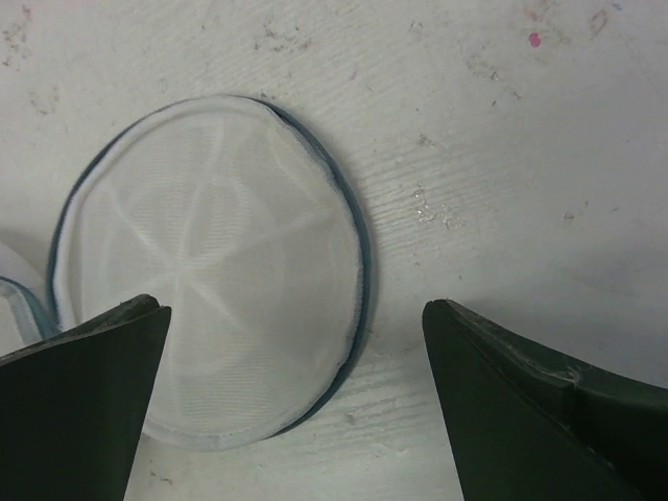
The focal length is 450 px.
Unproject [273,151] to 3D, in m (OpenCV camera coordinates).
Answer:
(-0.028, -0.045, 0.205)

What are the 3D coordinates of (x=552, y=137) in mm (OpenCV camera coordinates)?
(79, -41, 169)

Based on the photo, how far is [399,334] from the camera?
0.188 meters

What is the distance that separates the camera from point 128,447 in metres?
0.116

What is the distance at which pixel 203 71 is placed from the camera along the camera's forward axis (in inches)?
8.54

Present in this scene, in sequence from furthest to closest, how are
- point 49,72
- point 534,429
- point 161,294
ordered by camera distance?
point 49,72 → point 161,294 → point 534,429

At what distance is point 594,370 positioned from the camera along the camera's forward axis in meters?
0.089

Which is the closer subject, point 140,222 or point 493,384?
point 493,384

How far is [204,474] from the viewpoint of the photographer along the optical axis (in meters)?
0.221

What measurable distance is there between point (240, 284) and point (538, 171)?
5.26 inches

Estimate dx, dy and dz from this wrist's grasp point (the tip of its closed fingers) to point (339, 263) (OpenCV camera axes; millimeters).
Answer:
(16, -12, 47)

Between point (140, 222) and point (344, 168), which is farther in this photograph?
point (140, 222)

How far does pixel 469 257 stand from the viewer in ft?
0.588

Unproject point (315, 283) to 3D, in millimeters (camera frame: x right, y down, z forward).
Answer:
(-8, 14, 200)

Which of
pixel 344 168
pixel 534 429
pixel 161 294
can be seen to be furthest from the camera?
pixel 161 294

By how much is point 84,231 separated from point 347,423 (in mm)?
173

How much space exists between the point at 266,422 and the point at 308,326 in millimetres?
51

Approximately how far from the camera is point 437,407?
0.604ft

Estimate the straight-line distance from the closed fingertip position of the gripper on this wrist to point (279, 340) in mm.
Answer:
63

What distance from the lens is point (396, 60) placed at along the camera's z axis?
187mm

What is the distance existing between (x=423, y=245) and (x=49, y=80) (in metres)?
0.234

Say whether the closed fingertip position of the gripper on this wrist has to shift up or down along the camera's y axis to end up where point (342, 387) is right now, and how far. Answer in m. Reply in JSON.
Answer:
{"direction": "down", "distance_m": 0.041}

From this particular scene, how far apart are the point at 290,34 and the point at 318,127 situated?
0.149 feet

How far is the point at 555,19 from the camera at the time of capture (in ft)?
0.551

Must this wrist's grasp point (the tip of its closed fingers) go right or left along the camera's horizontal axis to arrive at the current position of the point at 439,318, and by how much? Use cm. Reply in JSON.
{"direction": "right", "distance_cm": 4.4}

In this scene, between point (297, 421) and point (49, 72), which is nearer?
point (297, 421)

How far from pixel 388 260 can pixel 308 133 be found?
66mm
